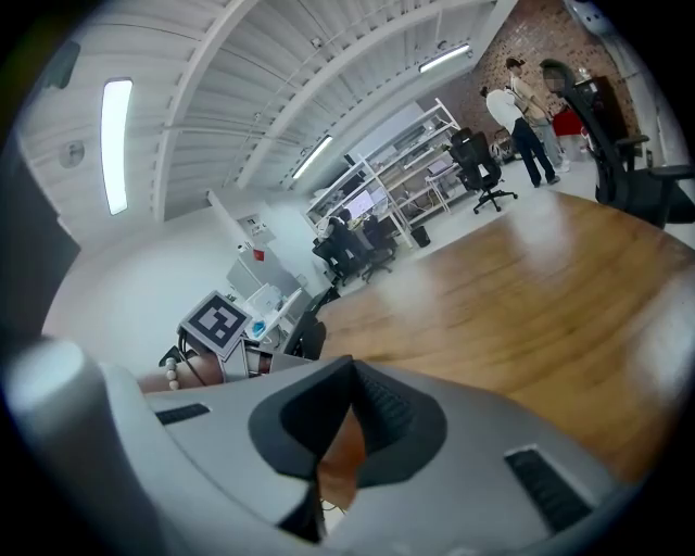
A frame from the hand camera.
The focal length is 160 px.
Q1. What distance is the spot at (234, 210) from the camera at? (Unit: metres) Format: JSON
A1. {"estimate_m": 2.10}

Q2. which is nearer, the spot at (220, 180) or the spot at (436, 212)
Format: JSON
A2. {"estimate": "spot at (220, 180)"}

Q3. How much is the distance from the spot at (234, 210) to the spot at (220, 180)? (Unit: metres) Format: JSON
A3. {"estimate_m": 0.54}

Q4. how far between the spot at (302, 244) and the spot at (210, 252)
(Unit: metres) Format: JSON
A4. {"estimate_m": 1.66}

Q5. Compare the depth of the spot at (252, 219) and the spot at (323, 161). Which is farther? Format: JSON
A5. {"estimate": "spot at (323, 161)"}

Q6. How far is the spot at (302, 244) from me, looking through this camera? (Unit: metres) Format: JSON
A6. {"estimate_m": 3.13}

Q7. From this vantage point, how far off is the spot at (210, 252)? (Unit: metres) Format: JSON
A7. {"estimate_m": 1.78}

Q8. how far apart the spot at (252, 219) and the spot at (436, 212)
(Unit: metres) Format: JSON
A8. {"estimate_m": 3.32}

